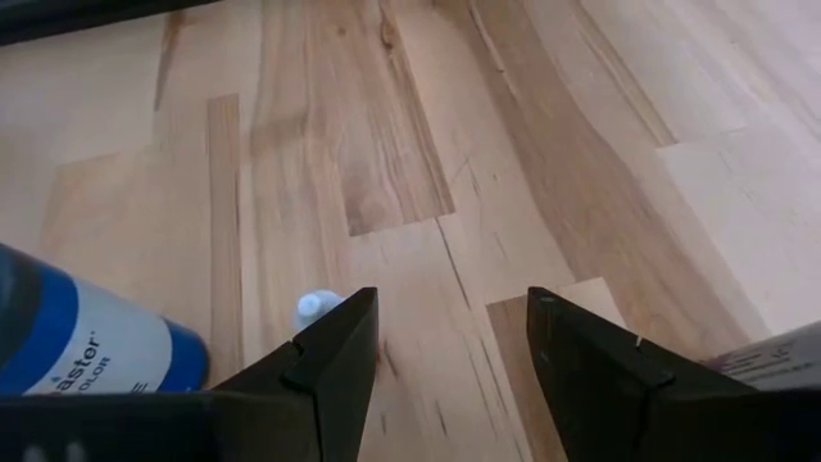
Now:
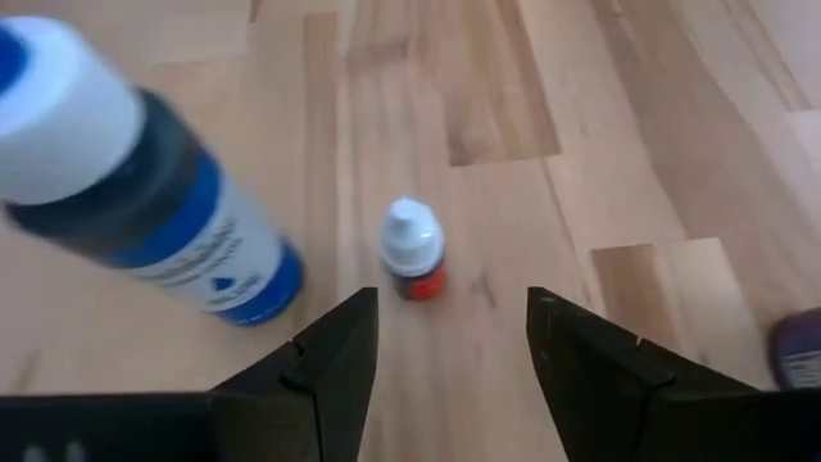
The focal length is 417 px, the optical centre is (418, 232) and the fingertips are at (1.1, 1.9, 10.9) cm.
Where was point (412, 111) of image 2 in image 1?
[313, 183]
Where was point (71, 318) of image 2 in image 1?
out of view
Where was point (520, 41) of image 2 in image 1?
[412, 104]
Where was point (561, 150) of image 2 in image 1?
[454, 209]
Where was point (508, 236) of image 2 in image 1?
[407, 301]
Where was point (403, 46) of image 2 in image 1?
[303, 120]
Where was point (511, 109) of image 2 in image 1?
[406, 172]
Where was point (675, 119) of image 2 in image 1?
[558, 166]
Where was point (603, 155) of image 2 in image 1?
[494, 209]
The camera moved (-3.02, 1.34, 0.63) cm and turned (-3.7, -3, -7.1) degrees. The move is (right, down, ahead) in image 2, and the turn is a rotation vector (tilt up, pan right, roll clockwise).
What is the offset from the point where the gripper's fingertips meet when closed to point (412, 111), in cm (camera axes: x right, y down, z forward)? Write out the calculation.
In image 1: (313, 183)
Lens distortion: small
Corrected for the turn = (313, 183) rotated by (3.7, 3, 7.1) degrees = (343, 145)
Disparity in x = 343 - 412 = -69 px
Pixels from centre = 343 - 418 = -75 px
Depth = (focal length × move right - pixels from centre × move ahead) / disparity = (417 × (-3.02) - (-75) × 0.63) / (-69) = (-1259.34 - (-47.25)) / (-69) = -1212.09 / (-69) = 17.6 cm
Right of the camera = (x - centre x) × depth / focal length = (412 - 418) × 17.6 / 417 = -0.3 cm
Down from the camera = (y - centre y) × depth / focal length = (111 - 232) × 17.6 / 417 = -5.1 cm
From the fingertips = (right, down, depth) - fingertips = (-0.3, -5.1, 17.6) - (1.1, 1.9, 10.9) = (-1.4, -7.0, 6.7) cm
Would closing now pinch that exact spot? no
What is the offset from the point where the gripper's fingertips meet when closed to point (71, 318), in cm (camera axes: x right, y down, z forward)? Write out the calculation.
In image 1: out of view, so can't triangulate
Depth ≈ 14.6 cm
Right of the camera ≈ -12.3 cm
Down from the camera ≈ 3.1 cm
From the fingertips = (right, down, depth) - fingertips = (-12.3, 3.1, 14.6) - (1.1, 1.9, 10.9) = (-13.4, 1.2, 3.7) cm
Would closing now pinch that exact spot? no
